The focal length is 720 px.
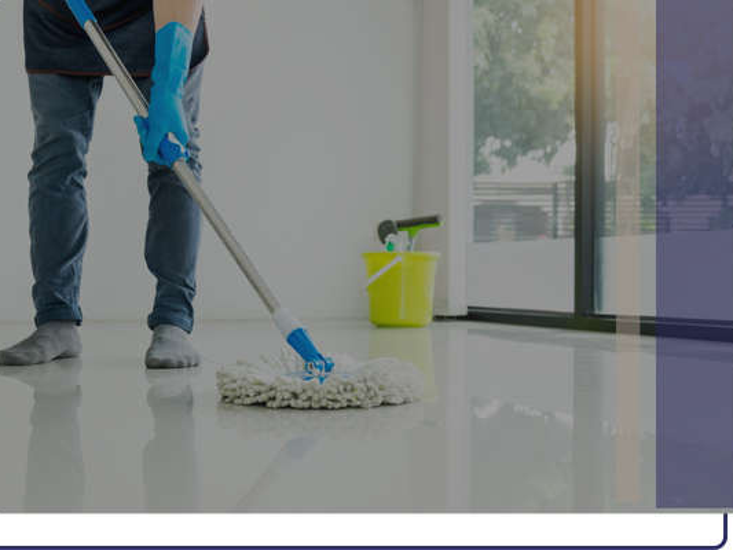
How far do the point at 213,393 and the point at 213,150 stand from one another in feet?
7.05

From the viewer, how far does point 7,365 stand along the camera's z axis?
1.32 metres

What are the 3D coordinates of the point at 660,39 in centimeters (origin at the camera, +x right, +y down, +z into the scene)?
(94, -76, 234)

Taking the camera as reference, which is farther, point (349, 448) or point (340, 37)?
point (340, 37)

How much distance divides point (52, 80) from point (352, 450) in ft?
3.49

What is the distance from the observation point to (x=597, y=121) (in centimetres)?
251

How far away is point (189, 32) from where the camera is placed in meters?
1.22

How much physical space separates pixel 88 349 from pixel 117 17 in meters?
0.74

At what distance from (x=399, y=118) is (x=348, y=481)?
2931mm

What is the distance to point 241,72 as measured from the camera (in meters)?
3.09

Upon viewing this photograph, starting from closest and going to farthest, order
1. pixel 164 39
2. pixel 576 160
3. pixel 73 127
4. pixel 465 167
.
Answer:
pixel 164 39, pixel 73 127, pixel 576 160, pixel 465 167

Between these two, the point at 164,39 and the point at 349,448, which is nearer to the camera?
the point at 349,448

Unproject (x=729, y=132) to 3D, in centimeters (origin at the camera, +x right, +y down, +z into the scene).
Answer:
(104, -41, 209)

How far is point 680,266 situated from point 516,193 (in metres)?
0.83

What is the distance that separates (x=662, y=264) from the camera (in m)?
2.28

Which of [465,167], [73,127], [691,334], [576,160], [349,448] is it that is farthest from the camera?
[465,167]

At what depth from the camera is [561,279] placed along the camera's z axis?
2710mm

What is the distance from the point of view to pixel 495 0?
3.08m

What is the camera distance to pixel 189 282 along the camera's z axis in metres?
1.46

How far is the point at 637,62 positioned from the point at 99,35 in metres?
1.84

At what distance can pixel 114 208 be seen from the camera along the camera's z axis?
2.82 m

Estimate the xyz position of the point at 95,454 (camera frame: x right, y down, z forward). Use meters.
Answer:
(-0.26, 0.17, 0.68)

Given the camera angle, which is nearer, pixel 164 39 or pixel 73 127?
pixel 164 39
